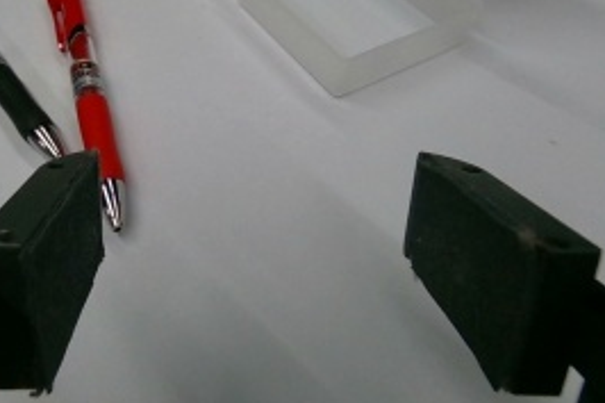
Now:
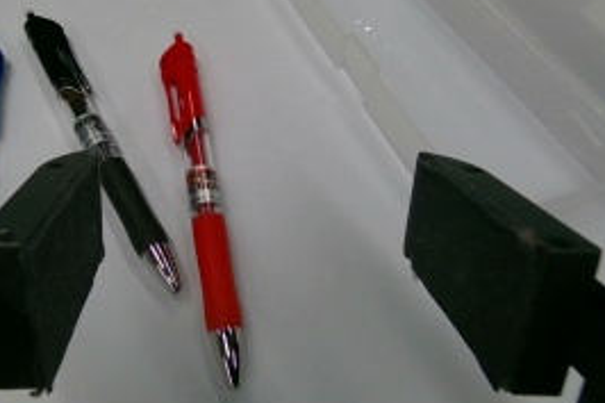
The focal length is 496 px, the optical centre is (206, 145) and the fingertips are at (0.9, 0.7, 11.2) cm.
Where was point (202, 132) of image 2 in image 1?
[86, 36]
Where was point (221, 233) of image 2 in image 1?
[104, 110]
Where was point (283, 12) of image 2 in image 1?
out of view
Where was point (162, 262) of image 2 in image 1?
[47, 142]
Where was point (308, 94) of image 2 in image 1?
[188, 2]
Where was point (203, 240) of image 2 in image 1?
[86, 115]
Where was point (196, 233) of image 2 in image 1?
[79, 111]
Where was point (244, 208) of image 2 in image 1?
[129, 97]
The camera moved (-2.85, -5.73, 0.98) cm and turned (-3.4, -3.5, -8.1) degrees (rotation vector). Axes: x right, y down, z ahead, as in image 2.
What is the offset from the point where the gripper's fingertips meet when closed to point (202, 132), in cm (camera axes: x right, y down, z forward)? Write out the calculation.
Same point in image 1: (86, 36)
Lens distortion: small
Corrected for the turn = (86, 36) rotated by (3.4, 3.5, 8.1) degrees = (135, -8)
Parallax in y = -8 - 132 = -140 px
Pixels from centre = -8 - 145 = -153 px
Depth = (focal length × move down - pixels from centre × move ahead) / parallax = (496 × (-5.73) - (-153) × 0.98) / (-140) = (-2842.08 - (-149.94)) / (-140) = -2692.14 / (-140) = 19.2 cm
Right of the camera = (x - centre x) × depth / focal length = (202 - 206) × 19.2 / 496 = -0.2 cm
Down from the camera = (y - centre y) × depth / focal length = (132 - 145) × 19.2 / 496 = -0.5 cm
Offset = (right, down, depth) - fingertips = (-0.2, -0.5, 19.2) - (0.9, 0.7, 11.2) = (-1.1, -1.2, 8.0) cm
If I closed now, would that point be between the fingertips? no
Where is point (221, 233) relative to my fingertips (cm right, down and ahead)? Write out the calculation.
Same point in image 1: (104, 110)
Lens distortion: small
Corrected for the turn = (104, 110) rotated by (3.4, 3.5, 8.1) degrees = (143, 69)
Parallax in y = 69 - 233 = -164 px
Pixels from centre = 69 - 145 = -76 px
Depth = (focal length × move down - pixels from centre × move ahead) / parallax = (496 × (-5.73) - (-76) × 0.98) / (-164) = (-2842.08 - (-74.48)) / (-164) = -2767.6 / (-164) = 16.9 cm
Right of the camera = (x - centre x) × depth / focal length = (221 - 206) × 16.9 / 496 = 0.5 cm
Down from the camera = (y - centre y) × depth / focal length = (233 - 145) × 16.9 / 496 = 3.0 cm
Offset = (right, down, depth) - fingertips = (0.5, 3.0, 16.9) - (0.9, 0.7, 11.2) = (-0.4, 2.3, 5.7) cm
If I closed now, would that point be between the fingertips? no
